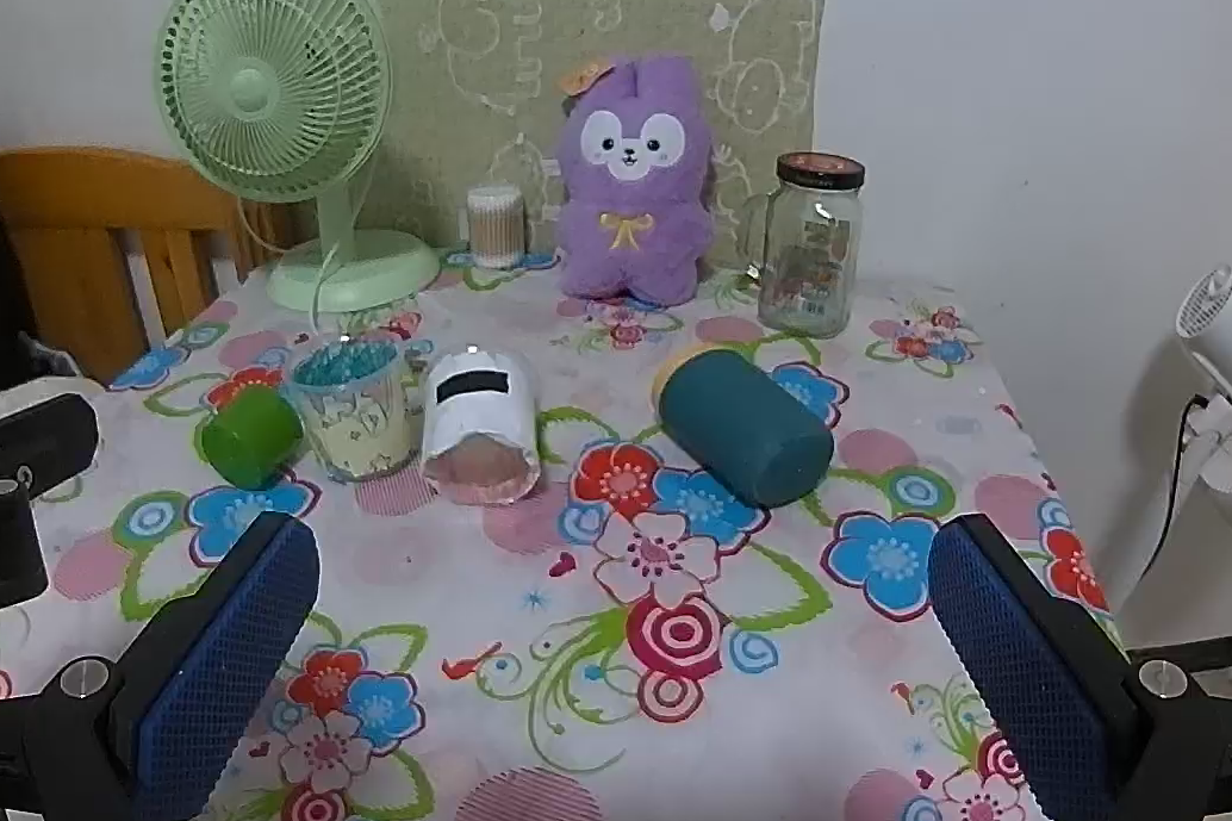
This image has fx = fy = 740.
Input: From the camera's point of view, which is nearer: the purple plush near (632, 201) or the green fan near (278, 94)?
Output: the green fan
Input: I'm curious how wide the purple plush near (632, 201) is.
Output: 13.4 centimetres
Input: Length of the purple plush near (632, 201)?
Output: 22.0 centimetres
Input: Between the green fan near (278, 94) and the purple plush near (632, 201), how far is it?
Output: 30.7 centimetres
